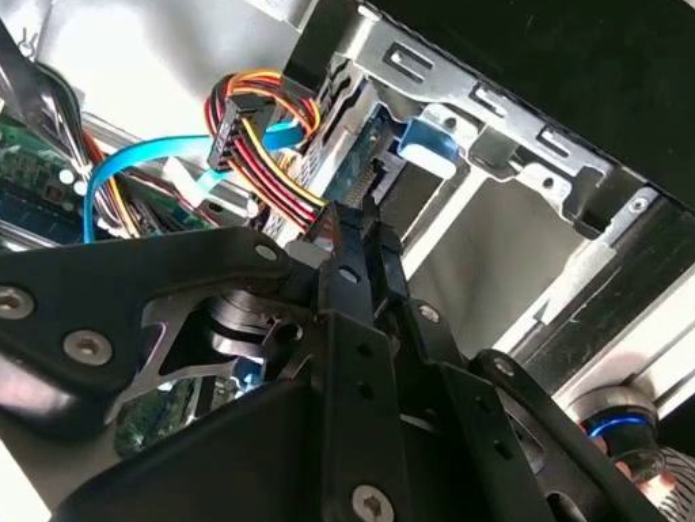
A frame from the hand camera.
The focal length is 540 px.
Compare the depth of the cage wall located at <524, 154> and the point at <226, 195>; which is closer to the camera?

The cage wall located at <524, 154>

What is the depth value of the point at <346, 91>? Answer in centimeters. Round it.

20 centimeters

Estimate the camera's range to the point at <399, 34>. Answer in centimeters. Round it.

13 centimeters

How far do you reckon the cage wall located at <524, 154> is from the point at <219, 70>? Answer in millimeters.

192 millimeters

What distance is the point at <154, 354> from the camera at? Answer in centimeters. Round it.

9 centimeters

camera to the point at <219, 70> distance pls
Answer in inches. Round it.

11 inches

